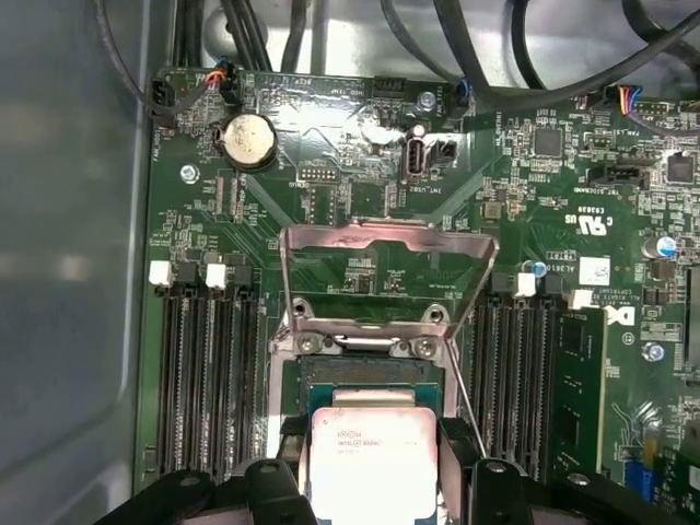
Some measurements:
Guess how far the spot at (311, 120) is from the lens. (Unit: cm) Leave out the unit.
17.7

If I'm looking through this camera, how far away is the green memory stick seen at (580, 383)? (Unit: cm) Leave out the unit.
15.7

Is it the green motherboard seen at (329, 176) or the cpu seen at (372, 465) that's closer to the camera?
cpu

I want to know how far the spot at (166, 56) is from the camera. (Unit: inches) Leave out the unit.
7.2

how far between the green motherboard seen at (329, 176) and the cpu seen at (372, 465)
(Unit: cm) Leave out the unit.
10.9

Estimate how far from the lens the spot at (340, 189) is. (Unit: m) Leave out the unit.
0.177

